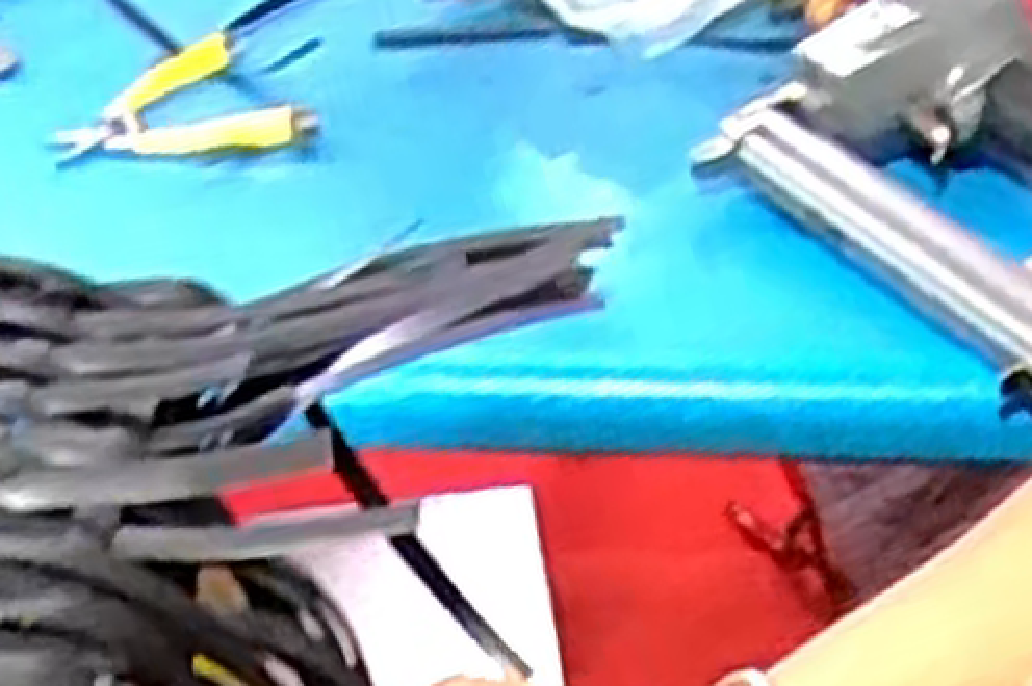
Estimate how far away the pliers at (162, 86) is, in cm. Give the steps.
Opposite edges: (55, 143), (318, 124)
Actual size across the line of sight ~ 13.8 cm
Size in pixels = sqrt((318 - 55)**2 + (143 - 124)**2) = 264 px
Focal length ~ 1620 px
Distance = focal length * actual size / size in pixels = 1620 * 13.8 / 264 = 84.7 cm
